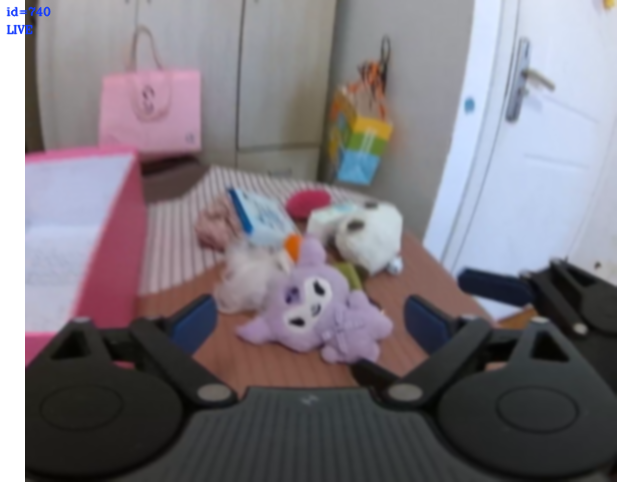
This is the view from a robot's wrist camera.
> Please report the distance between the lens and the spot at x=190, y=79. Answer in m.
0.831 m.
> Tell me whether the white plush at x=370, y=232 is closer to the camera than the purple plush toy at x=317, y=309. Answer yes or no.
No.
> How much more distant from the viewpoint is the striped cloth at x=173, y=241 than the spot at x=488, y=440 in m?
0.328 m.
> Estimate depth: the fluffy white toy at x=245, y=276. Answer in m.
0.287 m.
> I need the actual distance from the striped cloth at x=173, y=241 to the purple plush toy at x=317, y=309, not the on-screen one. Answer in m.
0.217 m.
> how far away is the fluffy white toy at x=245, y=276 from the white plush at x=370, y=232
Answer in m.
0.141 m.
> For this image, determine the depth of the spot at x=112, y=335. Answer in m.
0.082 m.
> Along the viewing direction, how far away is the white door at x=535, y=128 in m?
0.732 m.
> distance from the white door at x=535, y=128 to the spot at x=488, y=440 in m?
0.960 m.
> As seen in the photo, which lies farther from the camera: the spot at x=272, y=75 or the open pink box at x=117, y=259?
The spot at x=272, y=75.
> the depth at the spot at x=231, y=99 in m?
1.011 m.
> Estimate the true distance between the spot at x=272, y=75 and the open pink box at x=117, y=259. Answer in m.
1.003 m.
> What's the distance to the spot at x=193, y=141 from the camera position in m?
0.868 m.
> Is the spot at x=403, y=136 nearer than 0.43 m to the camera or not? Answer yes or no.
No.
